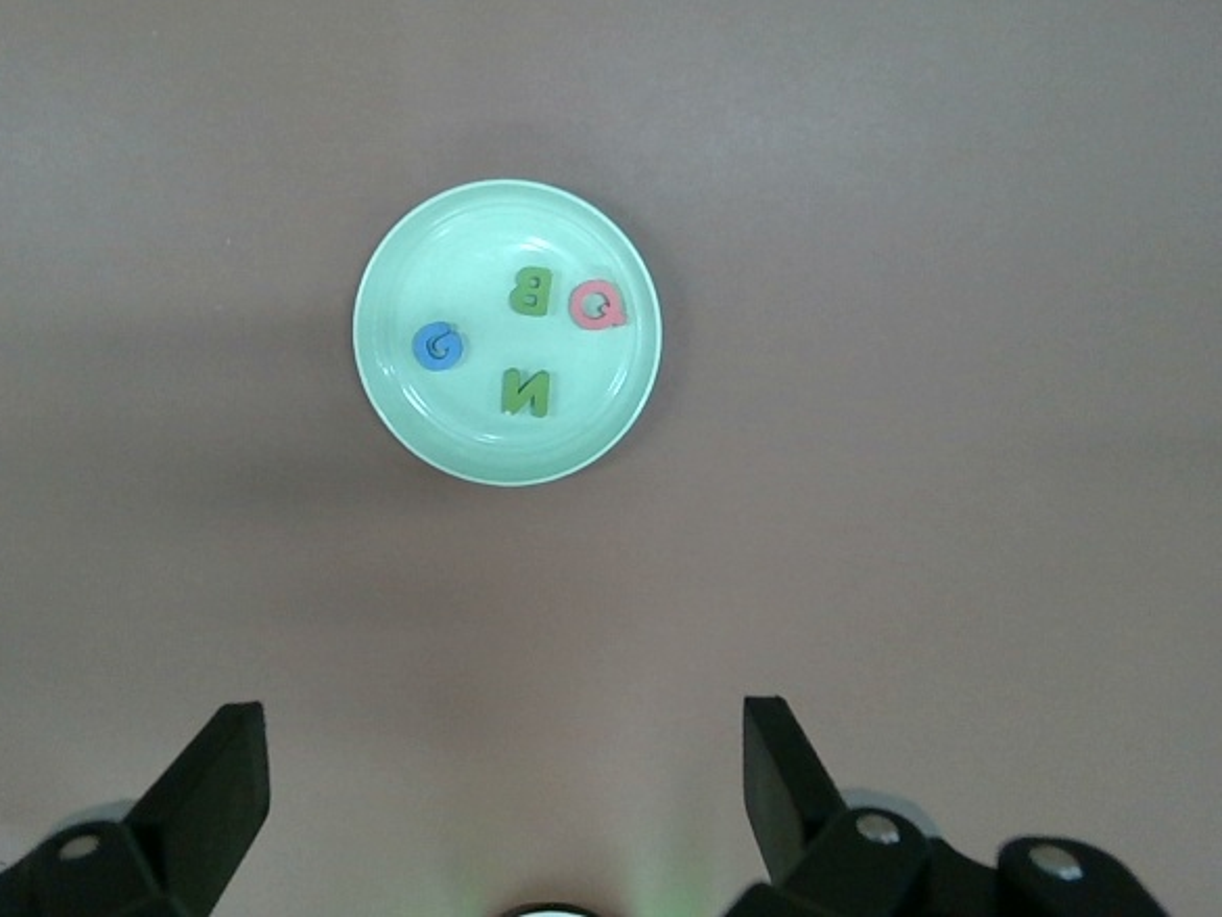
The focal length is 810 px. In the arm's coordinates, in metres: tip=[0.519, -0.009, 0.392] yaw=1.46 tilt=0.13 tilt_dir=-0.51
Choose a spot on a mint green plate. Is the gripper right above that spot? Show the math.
Mint green plate: pixel (504, 310)
Where the gripper would land: (566, 369)
Gap right in the image ≈ -0.042 m
Gap up in the image ≈ 0.040 m
Image right, in the arm's axes = (cos(yaw), sin(yaw)) = (cos(1.46), sin(1.46)) = (0.111, 0.994)
Image up, in the arm's axes = (-sin(yaw), cos(yaw)) = (-0.994, 0.111)
Move = gap right · image right + gap up · image up = -0.042 · (0.111, 0.994) + 0.040 · (-0.994, 0.111) = (-0.044, -0.037) m
Target = tip + move = (0.519, -0.009) + (-0.044, -0.037) = (0.475, -0.046) m
Distance to move = √((-0.044)² + (-0.037)²) = 0.057 m
Lined up (within 0.02 m)? 0.057 ≥ 0.02, so no
